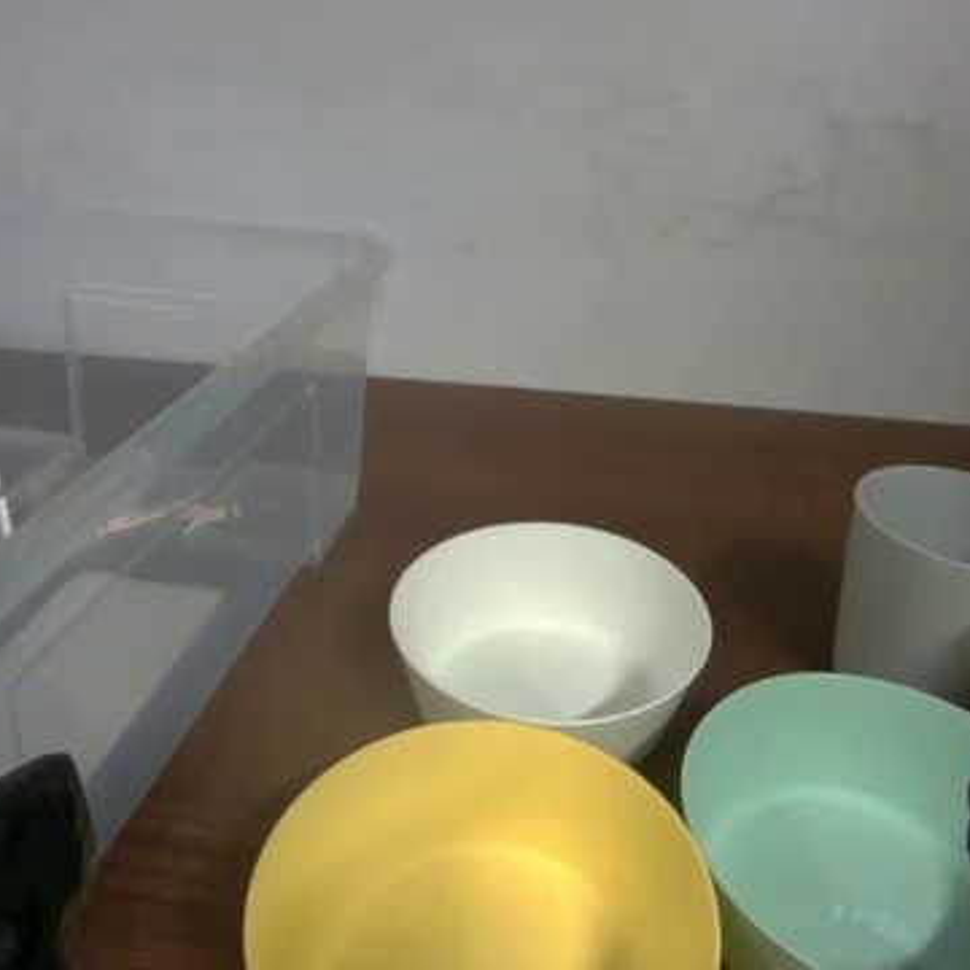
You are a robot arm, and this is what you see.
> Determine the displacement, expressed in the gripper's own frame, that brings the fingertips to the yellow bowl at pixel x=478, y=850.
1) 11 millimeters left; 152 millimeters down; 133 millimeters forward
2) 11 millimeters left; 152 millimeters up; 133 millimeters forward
1)
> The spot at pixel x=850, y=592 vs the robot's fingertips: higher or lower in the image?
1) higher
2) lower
1)
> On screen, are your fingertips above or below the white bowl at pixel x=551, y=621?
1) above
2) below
2)
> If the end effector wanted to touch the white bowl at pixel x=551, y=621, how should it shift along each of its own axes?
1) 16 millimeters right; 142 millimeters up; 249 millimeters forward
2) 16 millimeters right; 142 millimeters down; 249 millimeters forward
2)
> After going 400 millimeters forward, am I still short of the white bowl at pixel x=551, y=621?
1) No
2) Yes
1)
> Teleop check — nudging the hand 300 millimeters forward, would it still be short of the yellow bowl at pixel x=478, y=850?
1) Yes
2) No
2)
